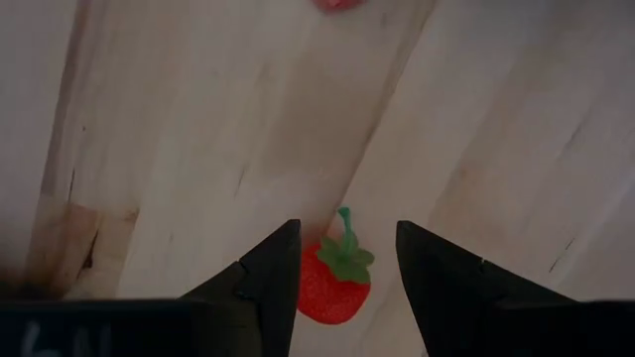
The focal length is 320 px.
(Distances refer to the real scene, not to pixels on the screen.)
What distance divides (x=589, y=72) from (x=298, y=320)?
0.20 m

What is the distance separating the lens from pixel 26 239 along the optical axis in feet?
0.55

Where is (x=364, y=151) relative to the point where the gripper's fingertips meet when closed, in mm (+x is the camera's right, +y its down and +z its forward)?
(13, -35, 54)

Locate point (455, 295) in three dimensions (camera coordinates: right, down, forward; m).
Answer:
(0.029, 0.024, 0.069)

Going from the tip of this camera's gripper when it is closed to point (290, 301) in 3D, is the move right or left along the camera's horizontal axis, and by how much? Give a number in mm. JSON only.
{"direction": "left", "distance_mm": 18}

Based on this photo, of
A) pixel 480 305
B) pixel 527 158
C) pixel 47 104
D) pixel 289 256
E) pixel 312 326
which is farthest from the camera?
pixel 312 326

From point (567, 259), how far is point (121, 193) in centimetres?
25.6

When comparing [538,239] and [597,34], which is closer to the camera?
[597,34]

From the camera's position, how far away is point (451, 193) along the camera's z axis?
174 mm

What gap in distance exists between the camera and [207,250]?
17.6cm

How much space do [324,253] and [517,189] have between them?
0.11 m

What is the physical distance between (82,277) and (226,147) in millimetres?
112

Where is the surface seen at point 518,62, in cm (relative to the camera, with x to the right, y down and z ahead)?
(9.6, -5.8, 15.4)

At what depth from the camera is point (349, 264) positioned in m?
0.16

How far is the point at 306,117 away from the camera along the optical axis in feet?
0.52

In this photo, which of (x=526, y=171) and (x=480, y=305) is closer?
(x=480, y=305)

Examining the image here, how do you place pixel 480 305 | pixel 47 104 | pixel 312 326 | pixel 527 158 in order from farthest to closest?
pixel 312 326 → pixel 527 158 → pixel 47 104 → pixel 480 305

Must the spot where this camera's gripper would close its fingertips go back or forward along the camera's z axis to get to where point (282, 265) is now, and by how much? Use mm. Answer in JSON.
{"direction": "back", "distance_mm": 35}

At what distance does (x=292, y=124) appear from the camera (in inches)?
6.21

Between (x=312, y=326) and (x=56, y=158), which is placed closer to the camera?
(x=56, y=158)

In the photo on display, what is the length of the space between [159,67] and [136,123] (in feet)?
0.10

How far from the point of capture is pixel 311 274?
0.509ft

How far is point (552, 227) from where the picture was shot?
0.605 feet

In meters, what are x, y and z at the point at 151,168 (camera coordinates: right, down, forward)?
(-0.085, -0.007, 0.161)

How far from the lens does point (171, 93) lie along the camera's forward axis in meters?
0.15

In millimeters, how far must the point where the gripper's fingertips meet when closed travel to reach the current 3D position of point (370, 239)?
74

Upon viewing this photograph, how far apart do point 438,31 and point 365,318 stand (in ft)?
0.54
